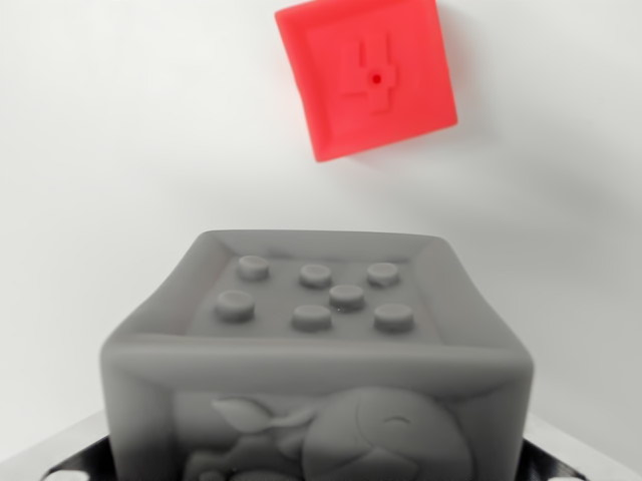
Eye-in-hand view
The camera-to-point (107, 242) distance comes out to 10 inches.
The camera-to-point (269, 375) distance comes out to 3 inches.
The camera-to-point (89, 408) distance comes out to 11 inches.
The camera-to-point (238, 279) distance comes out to 4 inches.
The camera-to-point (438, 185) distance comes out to 10 inches.
